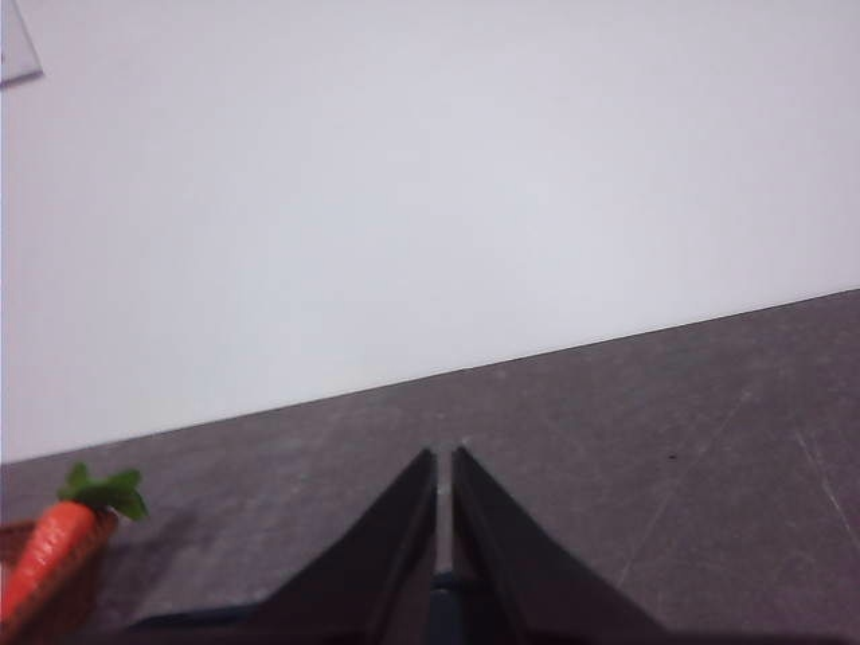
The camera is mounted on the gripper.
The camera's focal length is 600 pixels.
Question: how far to strafe and how far to raise or lower to aim at the wicker basket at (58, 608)
Round it.
Answer: Left: 26 centimeters, down: 26 centimeters

Question: If we only count the gripper's forward direction, how far is the wicker basket from the fingertips? Round it.
Answer: 21 centimeters

